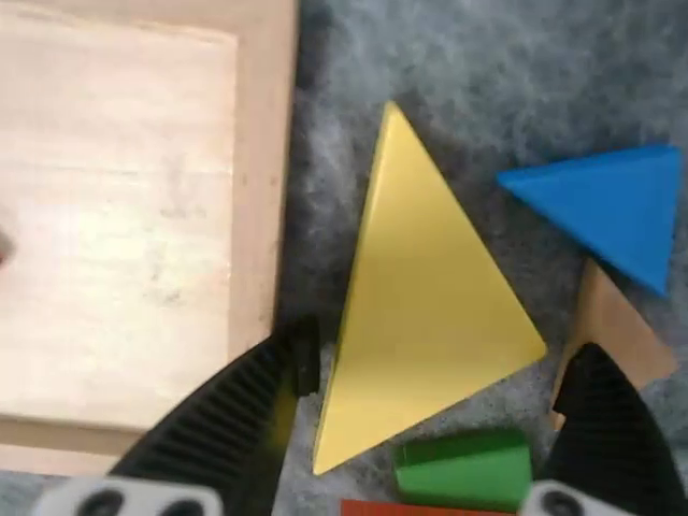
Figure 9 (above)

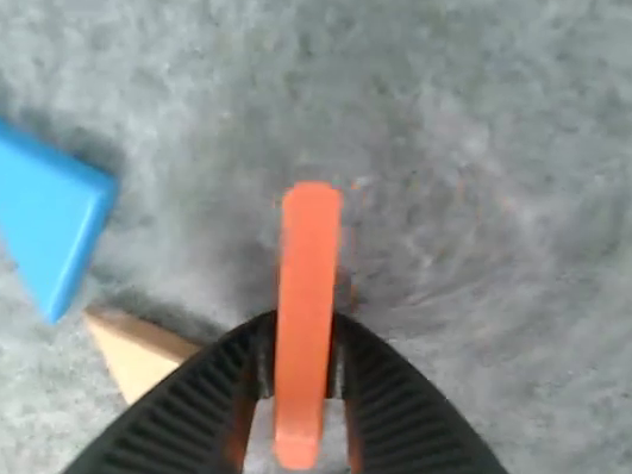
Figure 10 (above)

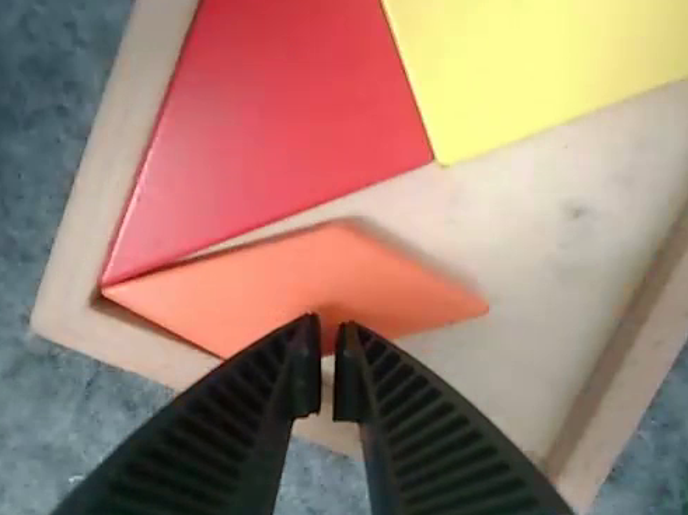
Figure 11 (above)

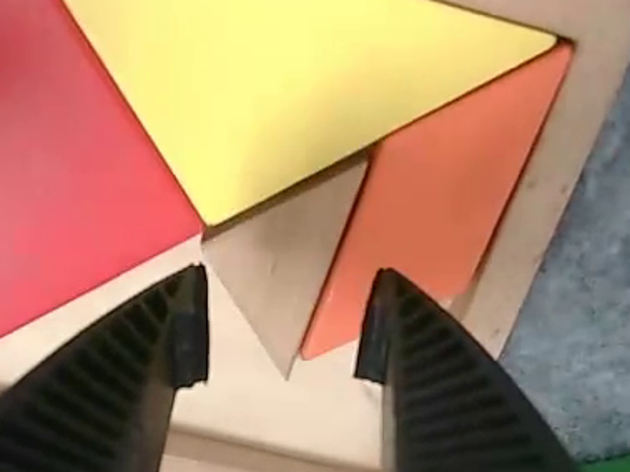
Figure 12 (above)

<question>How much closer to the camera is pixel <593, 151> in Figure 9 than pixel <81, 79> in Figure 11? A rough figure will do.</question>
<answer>2 cm</answer>
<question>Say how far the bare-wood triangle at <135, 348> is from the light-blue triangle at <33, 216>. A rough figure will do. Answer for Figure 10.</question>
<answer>approximately 3 cm</answer>
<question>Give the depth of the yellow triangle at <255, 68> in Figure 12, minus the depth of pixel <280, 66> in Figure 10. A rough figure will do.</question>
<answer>3 cm</answer>
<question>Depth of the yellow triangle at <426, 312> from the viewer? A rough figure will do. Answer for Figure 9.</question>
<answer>approximately 11 cm</answer>
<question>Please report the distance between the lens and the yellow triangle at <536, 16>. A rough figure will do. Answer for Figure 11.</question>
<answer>approximately 11 cm</answer>
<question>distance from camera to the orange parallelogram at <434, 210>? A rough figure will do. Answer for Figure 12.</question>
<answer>approximately 14 cm</answer>
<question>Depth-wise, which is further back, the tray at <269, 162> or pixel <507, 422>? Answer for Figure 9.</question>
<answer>pixel <507, 422></answer>
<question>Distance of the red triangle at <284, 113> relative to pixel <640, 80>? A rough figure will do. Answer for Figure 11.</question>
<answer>approximately 7 cm</answer>
